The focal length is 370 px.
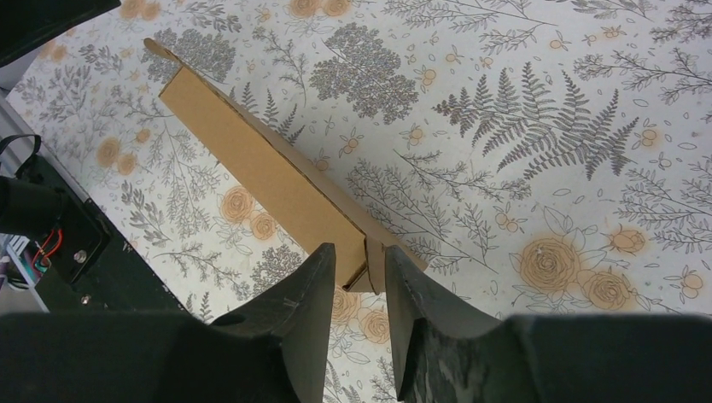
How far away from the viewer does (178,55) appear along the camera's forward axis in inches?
18.28

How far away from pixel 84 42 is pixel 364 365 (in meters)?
0.592

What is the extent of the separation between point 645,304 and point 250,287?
1.046ft

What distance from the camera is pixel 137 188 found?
0.431m

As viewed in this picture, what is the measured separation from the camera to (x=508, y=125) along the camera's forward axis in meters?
0.311

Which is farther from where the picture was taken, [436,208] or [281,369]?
[436,208]

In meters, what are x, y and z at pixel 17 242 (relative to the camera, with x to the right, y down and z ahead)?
(-0.436, 0.052, 0.476)

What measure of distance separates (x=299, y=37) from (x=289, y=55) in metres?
0.022

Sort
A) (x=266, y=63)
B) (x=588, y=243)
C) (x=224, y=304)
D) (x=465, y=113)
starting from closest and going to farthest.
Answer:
(x=588, y=243)
(x=465, y=113)
(x=224, y=304)
(x=266, y=63)

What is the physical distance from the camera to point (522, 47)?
32.4 cm

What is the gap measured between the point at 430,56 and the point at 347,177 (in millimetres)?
139

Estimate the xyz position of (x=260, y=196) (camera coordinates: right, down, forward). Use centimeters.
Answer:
(-5.5, -0.3, 21.6)

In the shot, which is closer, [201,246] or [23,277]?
[201,246]

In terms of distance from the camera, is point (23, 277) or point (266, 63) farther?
point (23, 277)

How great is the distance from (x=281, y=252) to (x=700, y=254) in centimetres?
32.4

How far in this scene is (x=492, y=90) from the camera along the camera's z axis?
1.059ft

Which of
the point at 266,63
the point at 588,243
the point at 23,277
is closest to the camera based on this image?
the point at 588,243

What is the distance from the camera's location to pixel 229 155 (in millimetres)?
230

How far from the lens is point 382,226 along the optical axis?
0.303 meters

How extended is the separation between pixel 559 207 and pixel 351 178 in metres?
0.176

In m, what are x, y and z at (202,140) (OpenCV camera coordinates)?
(-0.099, -0.040, 0.241)

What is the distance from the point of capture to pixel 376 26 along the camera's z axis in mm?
379

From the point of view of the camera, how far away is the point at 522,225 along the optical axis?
28.8cm
